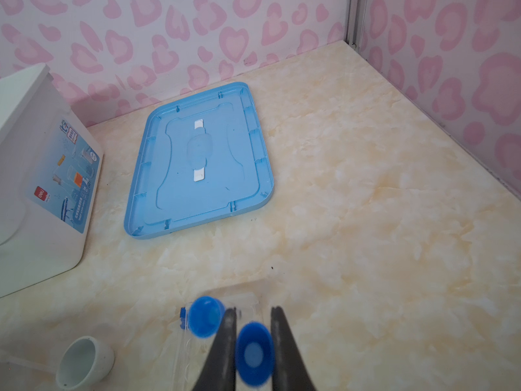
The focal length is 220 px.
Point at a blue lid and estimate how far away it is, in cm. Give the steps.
Position in the image: (202, 178)
Endpoints: (133, 176), (263, 140)
Span in the image = sqrt((263 - 133)^2 + (176 - 140)^2) = 135 px
Physical span: about 25.1 cm
Depth = focal length * physical span / span in the image = 220 * 25.1 / 135 = 40.9 cm
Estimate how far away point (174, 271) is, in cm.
29.8
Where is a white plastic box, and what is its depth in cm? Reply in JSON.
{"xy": [22, 155], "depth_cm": 28.8}
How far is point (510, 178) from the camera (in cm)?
31.1
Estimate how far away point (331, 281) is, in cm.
24.9
